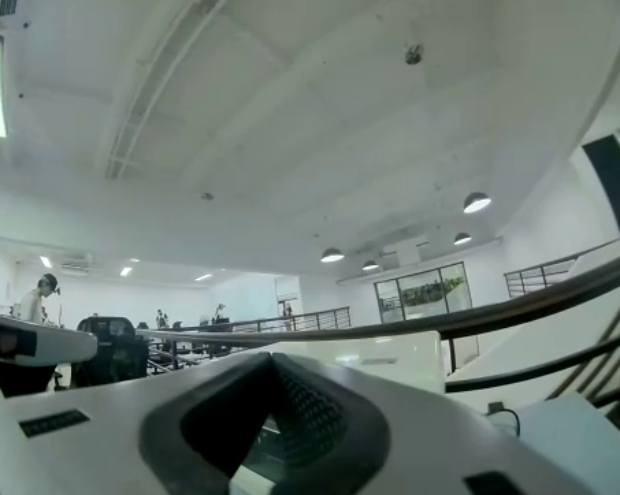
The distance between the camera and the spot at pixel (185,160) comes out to 2.64 metres.
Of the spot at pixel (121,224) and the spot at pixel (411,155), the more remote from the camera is the spot at pixel (411,155).
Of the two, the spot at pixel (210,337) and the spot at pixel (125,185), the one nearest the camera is the spot at pixel (210,337).
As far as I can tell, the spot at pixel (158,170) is 2.60 metres from the camera.
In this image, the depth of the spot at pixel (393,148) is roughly 3.10 metres.
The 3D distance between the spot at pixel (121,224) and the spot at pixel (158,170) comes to 1.04 metres.
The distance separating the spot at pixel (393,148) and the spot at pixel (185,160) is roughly 3.24 metres.
